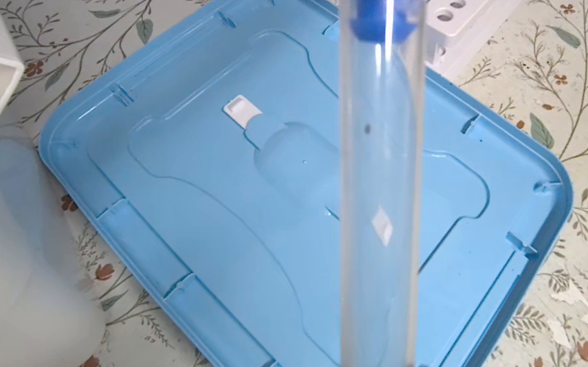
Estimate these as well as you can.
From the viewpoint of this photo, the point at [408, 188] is 3.1 inches away.
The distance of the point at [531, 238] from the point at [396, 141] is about 10.7 inches.
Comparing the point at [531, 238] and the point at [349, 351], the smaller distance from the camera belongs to the point at [349, 351].
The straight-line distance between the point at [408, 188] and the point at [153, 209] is 11.3 inches.
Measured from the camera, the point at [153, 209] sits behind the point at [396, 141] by 10.5 inches.
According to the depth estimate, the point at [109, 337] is 12.4 inches from the camera.
